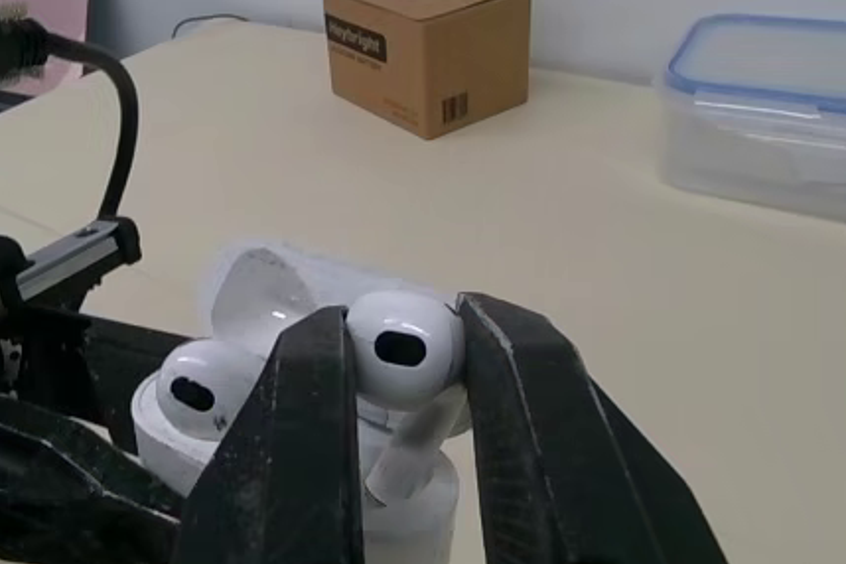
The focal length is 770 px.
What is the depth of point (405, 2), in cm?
58.2
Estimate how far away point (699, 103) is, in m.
0.457
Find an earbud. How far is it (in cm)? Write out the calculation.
Location: (206, 383)
Edge pixels: (180, 431), (224, 342)
Span in pixels = sqrt((224 - 180)^2 + (431 - 342)^2) = 99 px
Actual span ≈ 1.4 cm
Distance from the camera = focal length * actual span / span in pixels = 770 * 1.4 / 99 = 10.9 cm
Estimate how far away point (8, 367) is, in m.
0.167
